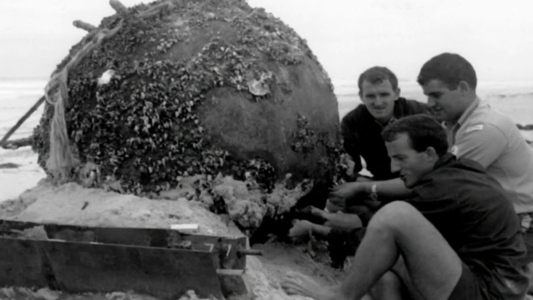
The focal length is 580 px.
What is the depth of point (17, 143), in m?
3.898
